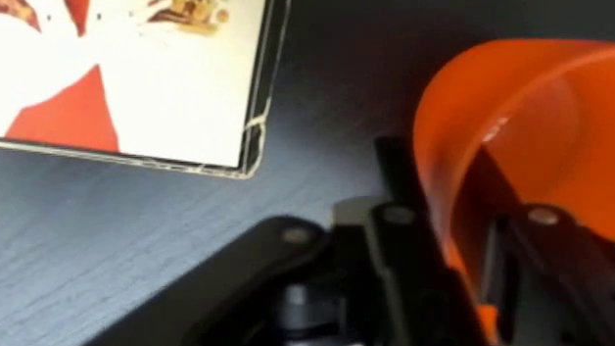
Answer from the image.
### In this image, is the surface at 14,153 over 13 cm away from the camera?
yes

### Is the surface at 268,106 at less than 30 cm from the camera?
yes

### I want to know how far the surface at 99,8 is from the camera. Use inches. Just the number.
7.4

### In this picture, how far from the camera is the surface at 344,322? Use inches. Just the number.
5.0

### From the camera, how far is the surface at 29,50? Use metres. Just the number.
0.187

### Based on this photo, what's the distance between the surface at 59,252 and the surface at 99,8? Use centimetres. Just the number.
7.2

